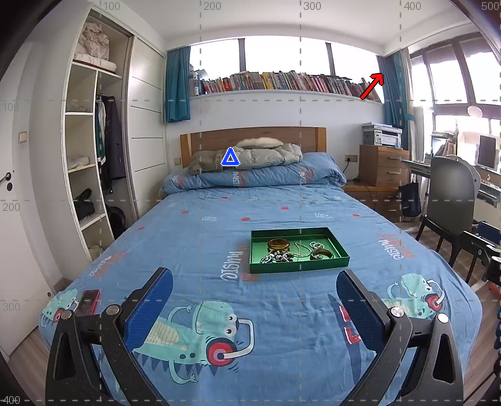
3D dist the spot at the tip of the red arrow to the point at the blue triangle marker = 217.4 centimetres.
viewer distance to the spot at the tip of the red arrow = 156.7 centimetres.
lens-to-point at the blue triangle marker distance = 157.6 centimetres.
